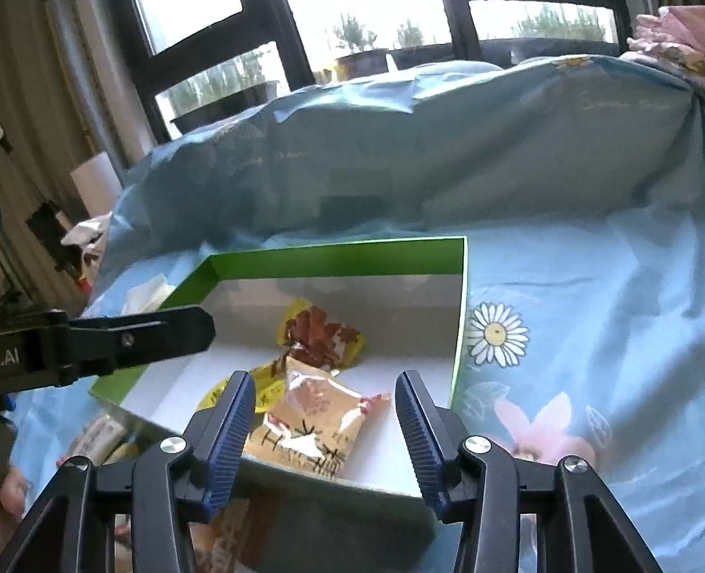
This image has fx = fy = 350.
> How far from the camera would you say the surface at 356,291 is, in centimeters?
The camera is 31.9cm from the surface at 356,291.
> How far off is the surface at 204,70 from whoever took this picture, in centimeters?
Depth: 103.8cm.
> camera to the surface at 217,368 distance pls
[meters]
Maybe 0.309m.
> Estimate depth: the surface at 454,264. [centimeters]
27.2cm from the camera.
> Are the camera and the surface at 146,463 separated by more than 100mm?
no
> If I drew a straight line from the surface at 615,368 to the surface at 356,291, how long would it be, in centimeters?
Around 23.1cm, point to point.
